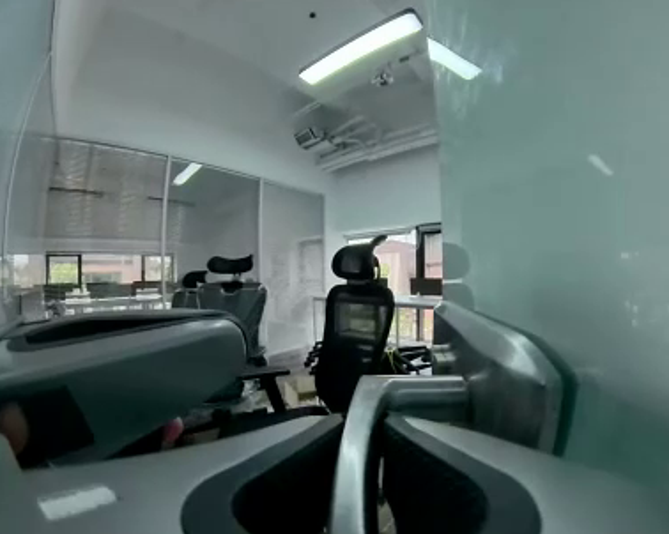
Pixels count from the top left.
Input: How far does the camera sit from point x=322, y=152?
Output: Depth: 4.39 m.
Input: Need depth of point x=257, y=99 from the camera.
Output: 3.55 m or so.
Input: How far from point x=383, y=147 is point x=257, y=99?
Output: Close to 1.94 m.
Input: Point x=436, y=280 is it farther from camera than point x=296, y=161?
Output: nope
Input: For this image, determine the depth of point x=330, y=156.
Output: Looks like 4.34 m.
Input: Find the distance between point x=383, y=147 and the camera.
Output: Point x=383, y=147 sits about 3.67 m away.
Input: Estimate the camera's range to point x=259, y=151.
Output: Around 3.67 m.
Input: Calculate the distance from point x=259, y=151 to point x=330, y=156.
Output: I get 1.21 m.
